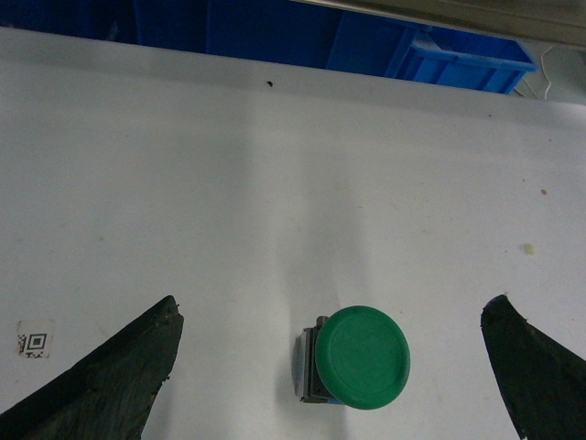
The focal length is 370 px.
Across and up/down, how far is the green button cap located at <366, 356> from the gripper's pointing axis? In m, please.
right by 0.016 metres, then down by 0.041 metres
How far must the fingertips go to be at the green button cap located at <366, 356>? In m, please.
0.048 metres
